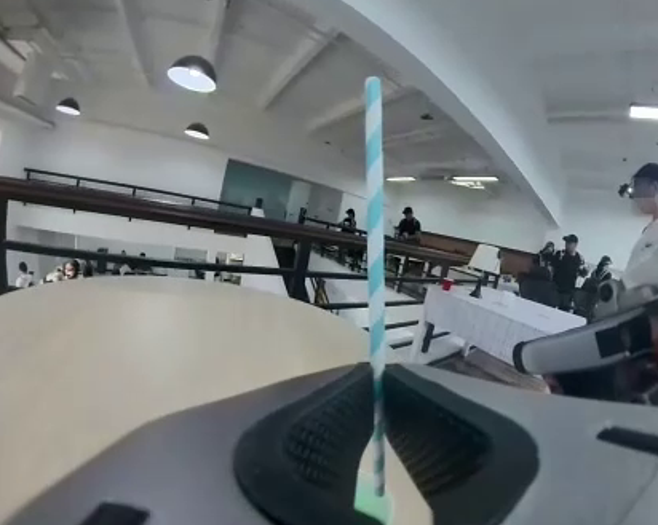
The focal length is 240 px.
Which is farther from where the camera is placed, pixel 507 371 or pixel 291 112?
pixel 291 112

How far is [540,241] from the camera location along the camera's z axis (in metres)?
4.478

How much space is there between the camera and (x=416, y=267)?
13.177ft

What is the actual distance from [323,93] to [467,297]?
4.952 metres

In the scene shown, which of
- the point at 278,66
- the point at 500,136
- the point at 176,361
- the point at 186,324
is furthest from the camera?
the point at 278,66

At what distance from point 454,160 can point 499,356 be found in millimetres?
5836

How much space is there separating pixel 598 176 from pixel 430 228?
4.642 m

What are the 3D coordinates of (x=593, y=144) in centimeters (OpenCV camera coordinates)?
(449.4, -209.2, 235.1)

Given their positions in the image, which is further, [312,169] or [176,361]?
[312,169]

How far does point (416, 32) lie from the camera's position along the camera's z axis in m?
1.064

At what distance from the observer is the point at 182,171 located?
18.158ft

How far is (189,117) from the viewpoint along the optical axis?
5030mm

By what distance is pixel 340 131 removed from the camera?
598.5 cm

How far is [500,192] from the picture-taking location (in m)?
5.250

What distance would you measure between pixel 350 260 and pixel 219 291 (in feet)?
15.333

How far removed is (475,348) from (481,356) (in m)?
0.153

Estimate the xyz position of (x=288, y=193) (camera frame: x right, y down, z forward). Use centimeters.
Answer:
(-126.7, -206.3, 722.6)

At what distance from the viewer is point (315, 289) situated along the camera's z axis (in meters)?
5.648

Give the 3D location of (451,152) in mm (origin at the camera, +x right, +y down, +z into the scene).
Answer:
(2907, -2730, 5029)

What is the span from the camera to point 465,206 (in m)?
5.951

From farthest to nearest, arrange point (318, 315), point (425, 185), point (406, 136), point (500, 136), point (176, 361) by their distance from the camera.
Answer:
1. point (425, 185)
2. point (406, 136)
3. point (500, 136)
4. point (318, 315)
5. point (176, 361)

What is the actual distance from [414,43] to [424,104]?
122.73 inches

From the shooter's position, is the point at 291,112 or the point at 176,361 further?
the point at 291,112
